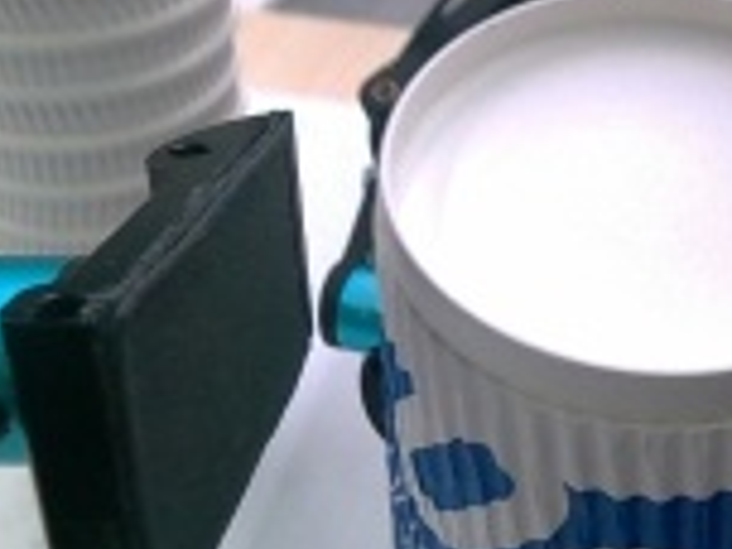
At which pixel can you see any cup, and how far away, in inches? Return JSON.
Answer:
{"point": [647, 382], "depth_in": 3.2}
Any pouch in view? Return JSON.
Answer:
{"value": false}
